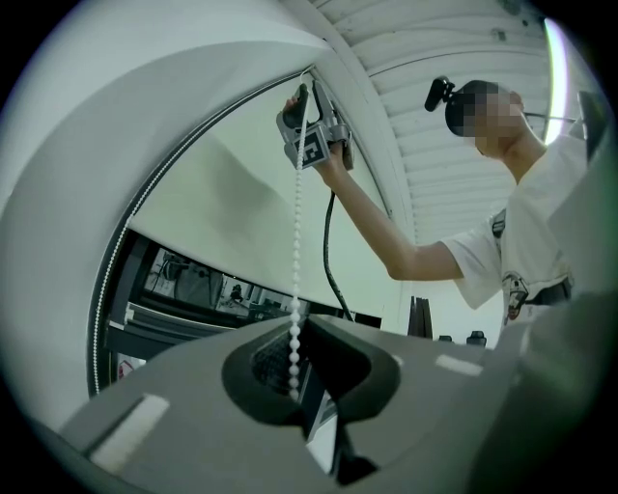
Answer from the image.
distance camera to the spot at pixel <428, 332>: 182 cm.
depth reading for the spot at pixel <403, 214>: 164 cm.
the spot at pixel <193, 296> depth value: 26 cm.
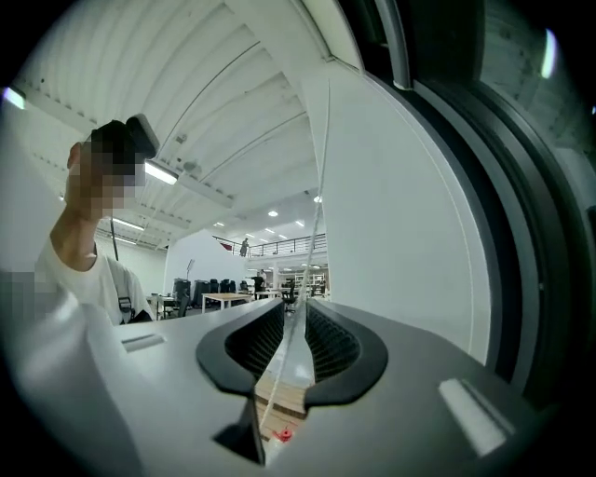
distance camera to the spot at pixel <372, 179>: 20 cm.
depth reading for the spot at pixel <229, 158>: 146 cm.
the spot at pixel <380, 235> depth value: 18 cm.
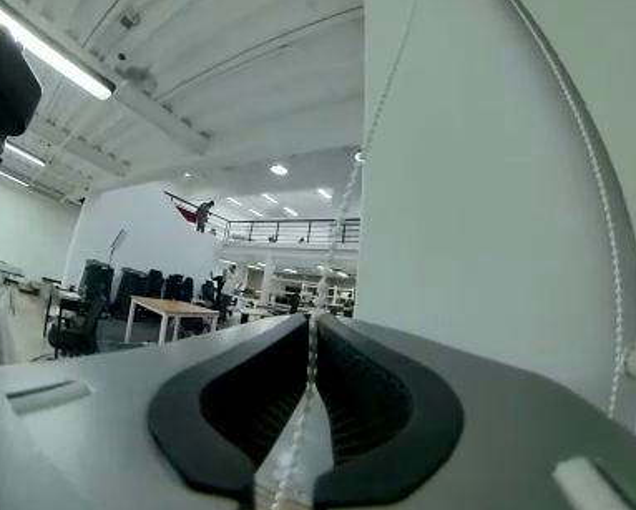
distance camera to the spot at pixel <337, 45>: 102 cm.
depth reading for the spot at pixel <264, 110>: 162 cm.
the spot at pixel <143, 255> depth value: 380 cm.
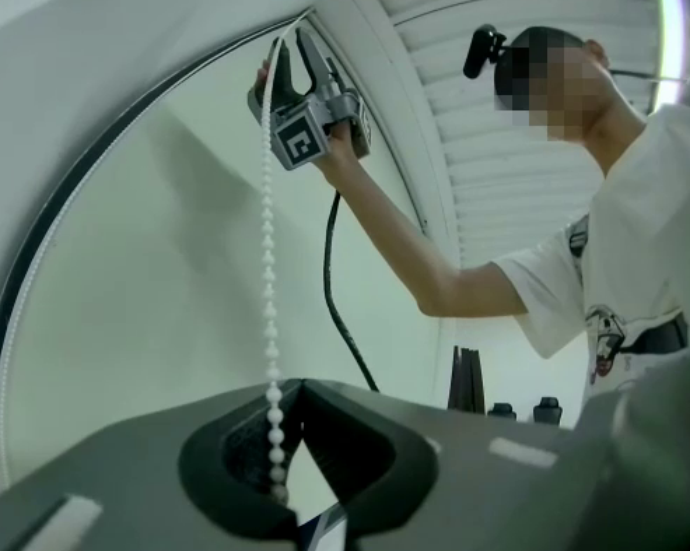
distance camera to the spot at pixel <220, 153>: 26 cm.
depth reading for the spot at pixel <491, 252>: 240 cm.
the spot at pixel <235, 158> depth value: 28 cm.
